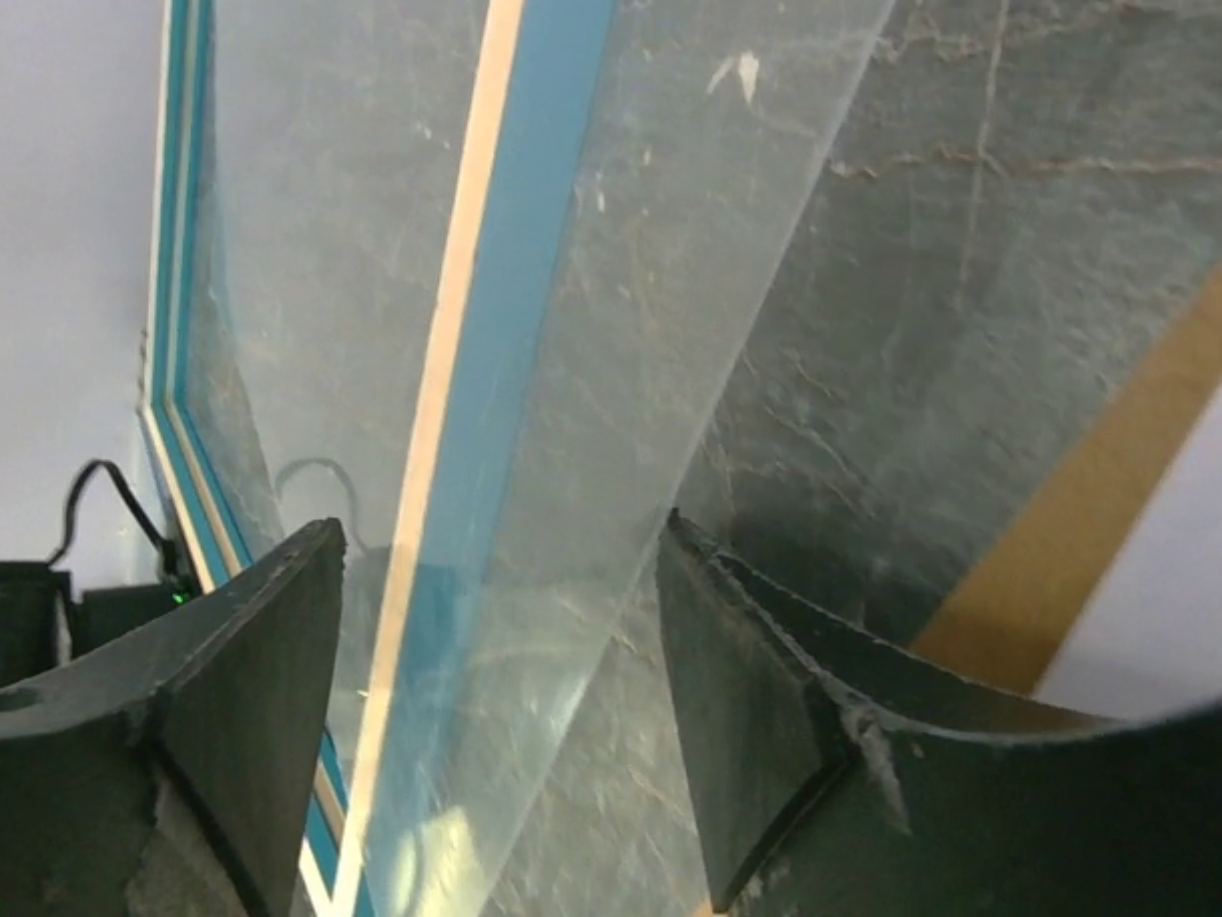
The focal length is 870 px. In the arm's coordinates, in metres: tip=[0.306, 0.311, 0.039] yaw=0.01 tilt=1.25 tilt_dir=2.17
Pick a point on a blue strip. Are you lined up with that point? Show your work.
Blue strip: at (566, 3)
Going straight down, the gripper lands at: (644, 528)
Gap right in the picture ≈ -0.007 m
Gap up in the picture ≈ 0.102 m
Picture right, in the arm's axes = (cos(yaw), sin(yaw)) = (cos(0.01), sin(0.01)) = (1.000, 0.010)
Picture up, in the arm's axes = (-sin(yaw), cos(yaw)) = (-0.010, 1.000)
Move = gap right * picture right + gap up * picture up = -0.007 * (1.000, 0.010) + 0.102 * (-0.010, 1.000) = (-0.008, 0.102) m
Goal = tip + move = (0.306, 0.311) + (-0.008, 0.102) = (0.298, 0.413) m
Distance to move = sqrt((-0.008)^2 + 0.102^2) = 0.102 m
Lined up (within 0.02 m)? 0.102 >= 0.02, so no
